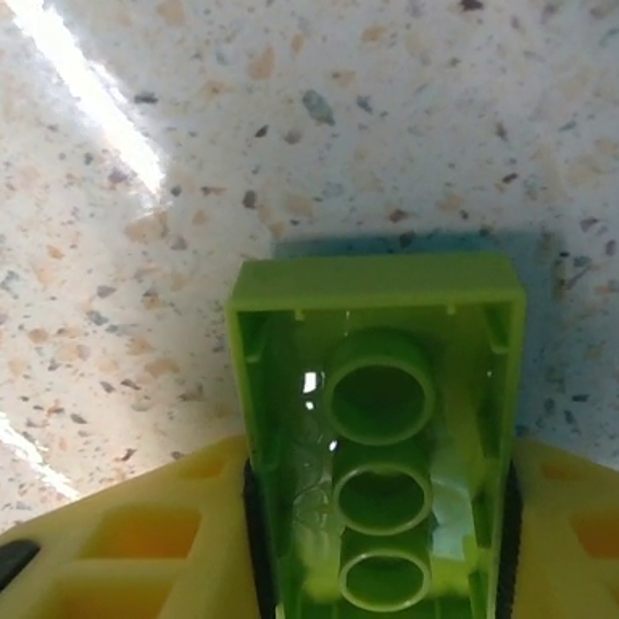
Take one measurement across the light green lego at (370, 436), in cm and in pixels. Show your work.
Real span ≈ 3.2 cm
Edges: (250, 436), (511, 436)
Span in the image = 511 - 250 = 261 px
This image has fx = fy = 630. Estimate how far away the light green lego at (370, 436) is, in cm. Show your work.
Distance from the camera = focal length * real span / span in the image = 630 * 3.2 / 261 = 7.7 cm
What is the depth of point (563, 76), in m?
0.071
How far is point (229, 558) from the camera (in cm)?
6.7
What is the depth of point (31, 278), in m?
0.080
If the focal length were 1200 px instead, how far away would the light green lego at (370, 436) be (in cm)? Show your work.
Distance from the camera = focal length * real span / span in the image = 1200 * 3.2 / 261 = 14.7 cm
